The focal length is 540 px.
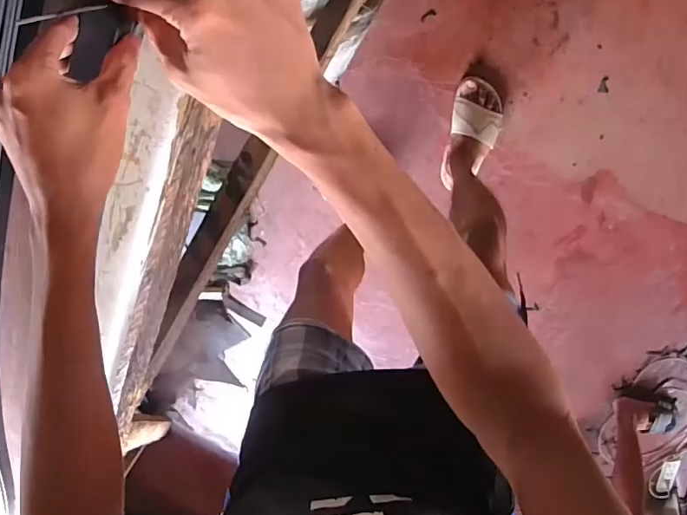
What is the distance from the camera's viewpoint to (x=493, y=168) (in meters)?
1.150

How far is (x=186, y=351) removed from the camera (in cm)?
151.3

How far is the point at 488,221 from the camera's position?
30.11 inches

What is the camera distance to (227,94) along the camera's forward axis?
26.9cm

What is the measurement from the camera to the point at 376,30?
3.417 feet

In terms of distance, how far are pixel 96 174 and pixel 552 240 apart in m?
1.146

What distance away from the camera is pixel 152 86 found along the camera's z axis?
12.90 inches

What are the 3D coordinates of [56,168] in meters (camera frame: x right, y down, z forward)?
(-0.143, -0.047, 0.239)

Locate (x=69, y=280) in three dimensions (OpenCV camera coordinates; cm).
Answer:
(-14.6, 1.2, 26.0)

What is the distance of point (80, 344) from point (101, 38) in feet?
0.608

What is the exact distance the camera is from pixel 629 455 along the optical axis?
45.84 inches

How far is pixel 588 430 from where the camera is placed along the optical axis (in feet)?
4.699

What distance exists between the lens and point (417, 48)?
104.9 centimetres

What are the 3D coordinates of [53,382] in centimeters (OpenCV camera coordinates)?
(-16.4, 7.3, 26.8)
